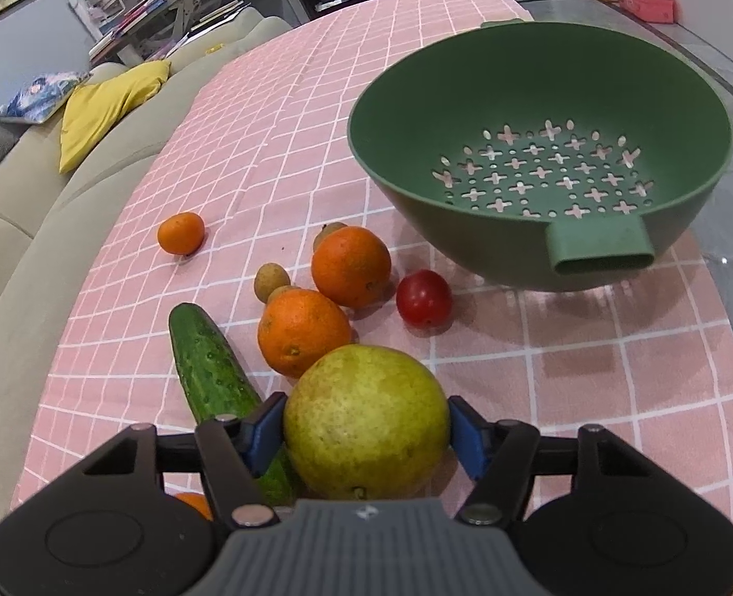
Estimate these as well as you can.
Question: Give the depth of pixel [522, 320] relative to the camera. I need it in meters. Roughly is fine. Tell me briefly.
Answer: Pixel [522, 320] has a depth from the camera of 0.18 m.

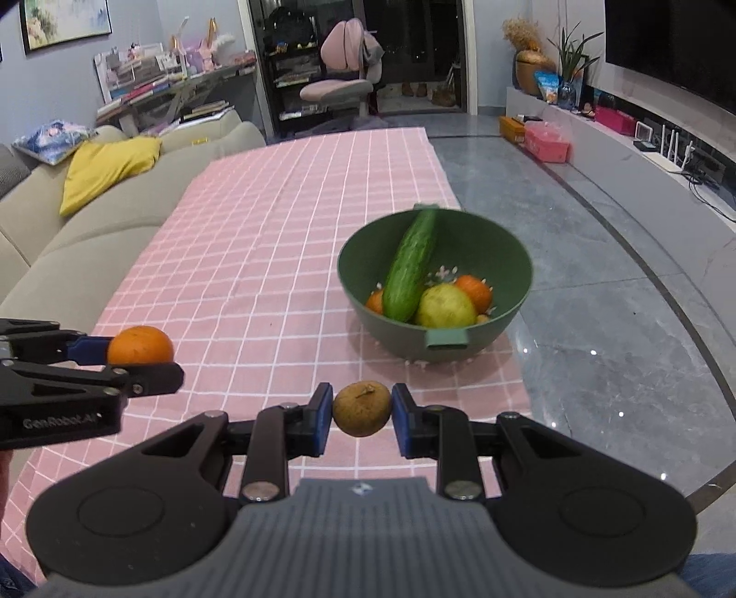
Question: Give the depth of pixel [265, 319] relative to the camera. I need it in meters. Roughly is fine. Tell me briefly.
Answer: Pixel [265, 319] has a depth from the camera of 0.41 m.

